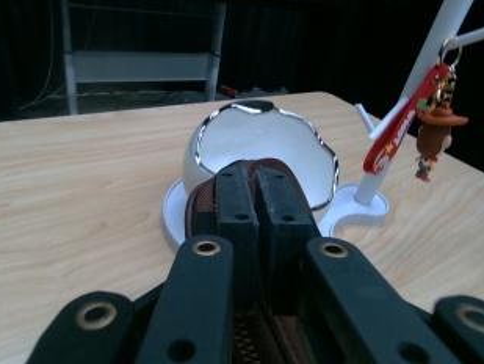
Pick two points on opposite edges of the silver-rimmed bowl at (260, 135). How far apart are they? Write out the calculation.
True size ≈ 13.2 cm
Opposite edges: (190, 142), (338, 160)
Size in the image = √((338 − 190)² + (160 − 142)²) = 149 px
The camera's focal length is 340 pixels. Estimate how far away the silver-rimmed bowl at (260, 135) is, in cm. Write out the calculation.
Distance = focal length × true size / size in the image = 340 × 13.2 / 149 = 30.1 cm
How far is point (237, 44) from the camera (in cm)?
202.8
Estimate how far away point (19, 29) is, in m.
1.551
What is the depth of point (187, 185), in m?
0.280
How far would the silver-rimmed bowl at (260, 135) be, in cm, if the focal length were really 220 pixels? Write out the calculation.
Distance = focal length × true size / size in the image = 220 × 13.2 / 149 = 19.5 cm
